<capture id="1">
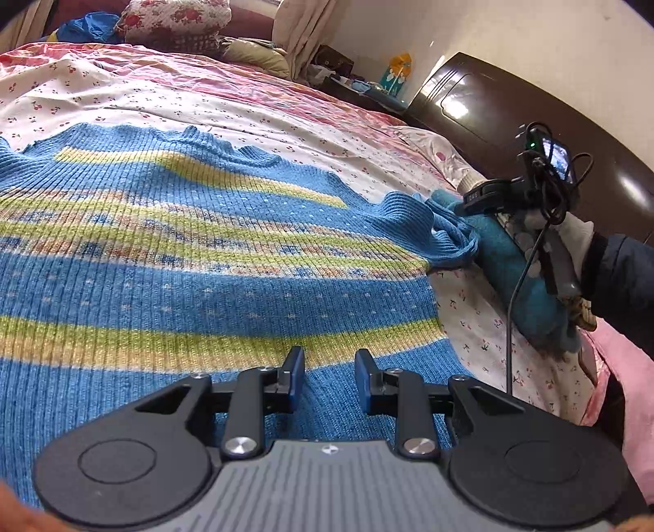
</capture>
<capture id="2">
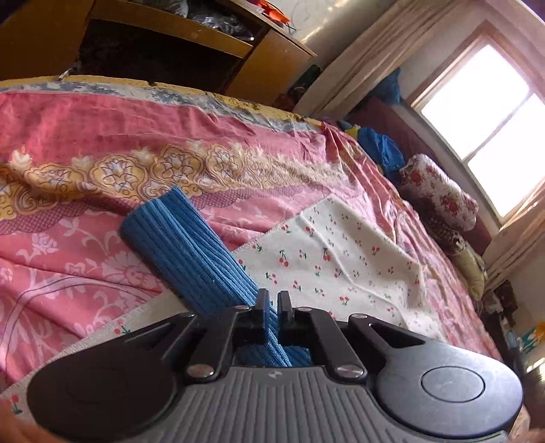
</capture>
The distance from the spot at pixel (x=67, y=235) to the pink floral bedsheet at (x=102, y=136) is 5.0 inches.
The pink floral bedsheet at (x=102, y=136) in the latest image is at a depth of 8.0 inches.
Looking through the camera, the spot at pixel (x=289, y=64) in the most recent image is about 38.8 inches away.
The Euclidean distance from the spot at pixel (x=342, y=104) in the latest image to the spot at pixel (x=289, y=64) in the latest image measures 39.2 inches.
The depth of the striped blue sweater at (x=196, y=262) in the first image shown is 6.6 inches.
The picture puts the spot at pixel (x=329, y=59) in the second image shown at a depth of 71.8 inches.
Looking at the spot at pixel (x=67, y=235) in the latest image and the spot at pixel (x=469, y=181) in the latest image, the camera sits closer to the spot at pixel (x=67, y=235) in the latest image.
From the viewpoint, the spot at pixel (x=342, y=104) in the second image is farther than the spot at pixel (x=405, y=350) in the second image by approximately 68.8 inches.
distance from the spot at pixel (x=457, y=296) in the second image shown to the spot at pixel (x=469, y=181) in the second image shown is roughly 62.1 inches
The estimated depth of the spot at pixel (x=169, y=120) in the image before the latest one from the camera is 12.6 inches.
